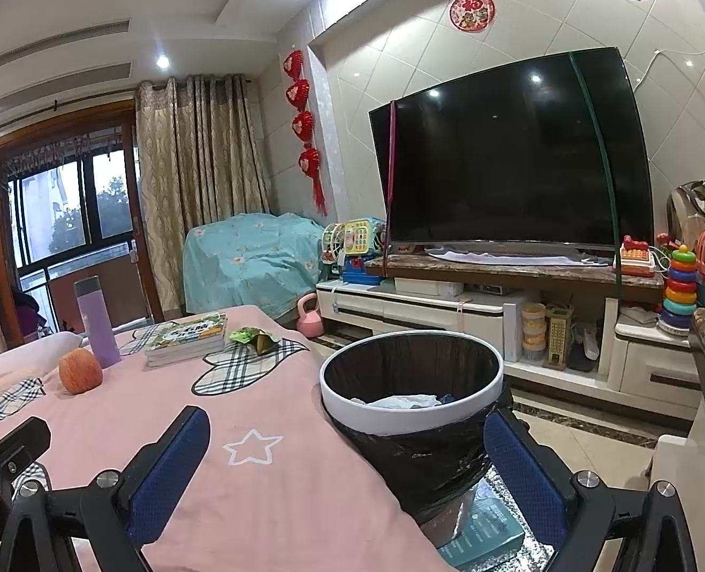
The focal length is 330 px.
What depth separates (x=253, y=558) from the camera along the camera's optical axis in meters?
0.154

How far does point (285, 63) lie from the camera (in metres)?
1.957

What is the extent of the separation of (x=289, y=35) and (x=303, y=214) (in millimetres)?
1450

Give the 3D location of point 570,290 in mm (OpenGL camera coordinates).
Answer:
(673, 2, -860)

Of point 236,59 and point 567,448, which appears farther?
point 236,59

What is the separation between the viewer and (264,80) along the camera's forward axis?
2469 millimetres

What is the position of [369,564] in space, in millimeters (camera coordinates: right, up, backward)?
(11, -168, -147)

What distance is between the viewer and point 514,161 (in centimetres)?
105.8

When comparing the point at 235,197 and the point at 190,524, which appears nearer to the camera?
the point at 190,524

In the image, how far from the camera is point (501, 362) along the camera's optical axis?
0.317 m

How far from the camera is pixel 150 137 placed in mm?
2049

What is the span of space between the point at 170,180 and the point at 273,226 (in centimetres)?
100.5

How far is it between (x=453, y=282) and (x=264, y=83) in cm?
250.2

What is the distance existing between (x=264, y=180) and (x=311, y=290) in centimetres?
135.7

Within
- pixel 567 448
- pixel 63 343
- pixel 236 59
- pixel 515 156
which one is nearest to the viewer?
pixel 567 448

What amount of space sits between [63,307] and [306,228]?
3100 millimetres

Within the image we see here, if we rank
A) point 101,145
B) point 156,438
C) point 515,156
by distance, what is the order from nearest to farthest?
point 156,438 < point 515,156 < point 101,145

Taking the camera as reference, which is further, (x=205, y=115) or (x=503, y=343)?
(x=205, y=115)

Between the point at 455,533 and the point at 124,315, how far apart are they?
3.944 m

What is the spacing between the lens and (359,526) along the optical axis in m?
0.180

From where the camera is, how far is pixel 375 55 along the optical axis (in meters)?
1.584

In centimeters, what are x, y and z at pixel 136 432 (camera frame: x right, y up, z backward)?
(-26.9, -17.7, -31.5)

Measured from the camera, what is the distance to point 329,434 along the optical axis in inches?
11.16
